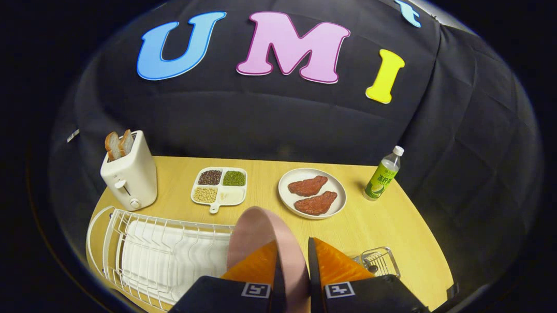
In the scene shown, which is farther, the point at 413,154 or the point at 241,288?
the point at 413,154

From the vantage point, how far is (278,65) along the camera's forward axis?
469 mm

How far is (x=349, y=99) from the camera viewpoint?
1.903 ft

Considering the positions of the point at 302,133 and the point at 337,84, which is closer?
the point at 337,84

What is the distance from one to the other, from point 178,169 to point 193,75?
1.140 feet

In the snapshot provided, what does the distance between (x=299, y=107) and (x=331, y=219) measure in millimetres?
428

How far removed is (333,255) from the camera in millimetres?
96

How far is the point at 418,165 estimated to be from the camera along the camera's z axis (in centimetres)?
71.0

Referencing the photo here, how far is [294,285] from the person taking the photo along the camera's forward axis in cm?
7.1

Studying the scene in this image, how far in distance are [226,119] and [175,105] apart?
0.199 metres

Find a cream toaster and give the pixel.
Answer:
[129,175]

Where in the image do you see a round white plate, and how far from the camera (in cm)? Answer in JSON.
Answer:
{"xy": [311, 193], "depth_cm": 45.3}

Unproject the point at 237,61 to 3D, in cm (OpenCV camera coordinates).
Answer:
(-13.5, -33.7, 43.7)

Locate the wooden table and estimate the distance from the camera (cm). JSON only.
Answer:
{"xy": [409, 237], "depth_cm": 32.7}

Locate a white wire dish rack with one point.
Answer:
(135, 237)

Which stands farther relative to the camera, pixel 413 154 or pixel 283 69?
pixel 413 154

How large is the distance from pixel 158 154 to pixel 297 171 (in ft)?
1.823

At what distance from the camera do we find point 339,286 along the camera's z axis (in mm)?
54

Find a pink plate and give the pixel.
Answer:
(269, 237)

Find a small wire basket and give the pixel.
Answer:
[381, 260]

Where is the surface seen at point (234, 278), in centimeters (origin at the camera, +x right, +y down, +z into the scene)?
(-2.9, 7.9, 7.1)

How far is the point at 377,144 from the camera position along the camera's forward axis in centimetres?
75.5

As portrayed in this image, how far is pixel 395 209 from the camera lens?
0.433 metres
